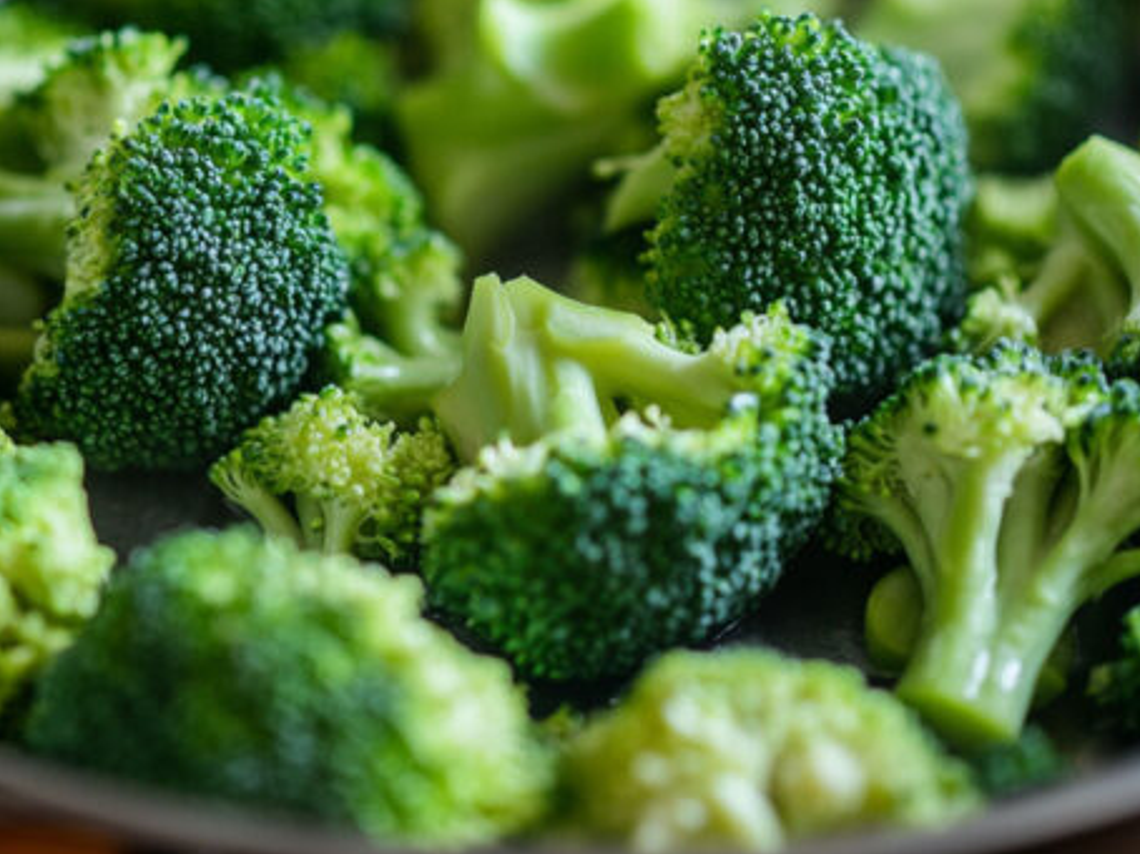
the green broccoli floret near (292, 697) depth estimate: 28.1 centimeters
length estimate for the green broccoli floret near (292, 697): 4.8 centimeters
